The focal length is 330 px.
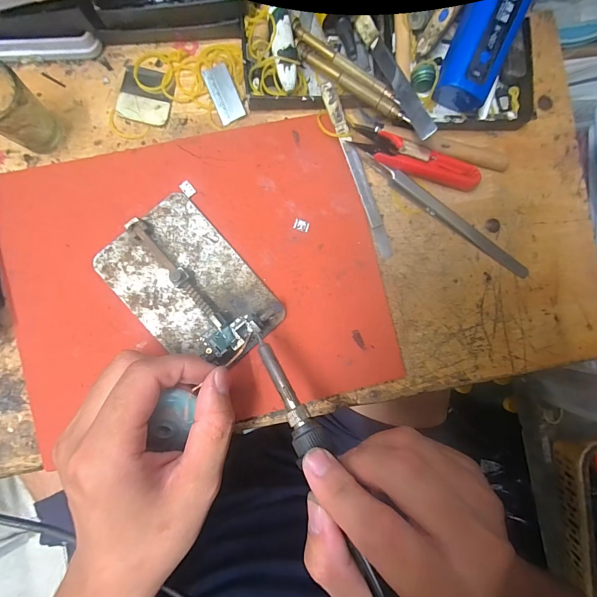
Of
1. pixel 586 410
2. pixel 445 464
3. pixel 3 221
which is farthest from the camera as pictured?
pixel 586 410

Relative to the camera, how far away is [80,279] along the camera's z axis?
22.7 centimetres

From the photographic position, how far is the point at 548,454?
1.440 feet

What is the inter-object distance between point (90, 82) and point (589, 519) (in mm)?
634

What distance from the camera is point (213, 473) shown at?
0.18 metres

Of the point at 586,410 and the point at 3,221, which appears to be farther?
the point at 586,410

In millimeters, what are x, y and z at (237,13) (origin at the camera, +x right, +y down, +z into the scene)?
(-42, -198, 230)

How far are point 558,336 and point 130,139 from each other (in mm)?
356

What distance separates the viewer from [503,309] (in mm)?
252

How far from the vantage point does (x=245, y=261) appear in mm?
235

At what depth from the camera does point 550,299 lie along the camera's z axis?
0.833ft

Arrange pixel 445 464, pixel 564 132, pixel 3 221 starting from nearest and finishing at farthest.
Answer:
1. pixel 445 464
2. pixel 3 221
3. pixel 564 132

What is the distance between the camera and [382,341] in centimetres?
24.1

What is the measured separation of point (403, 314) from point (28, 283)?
10.39 inches

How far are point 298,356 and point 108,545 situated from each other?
0.14 meters

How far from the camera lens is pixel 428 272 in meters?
0.25

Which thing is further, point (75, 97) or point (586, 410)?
point (586, 410)

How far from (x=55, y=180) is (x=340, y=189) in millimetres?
198

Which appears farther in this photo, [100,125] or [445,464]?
[100,125]

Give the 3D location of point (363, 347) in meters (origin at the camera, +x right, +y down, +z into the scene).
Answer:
(0.048, 0.036, 0.240)

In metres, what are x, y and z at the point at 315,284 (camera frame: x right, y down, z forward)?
(0.013, -0.010, 0.239)

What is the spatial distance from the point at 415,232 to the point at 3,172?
0.30m

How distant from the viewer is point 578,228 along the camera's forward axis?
0.26 meters
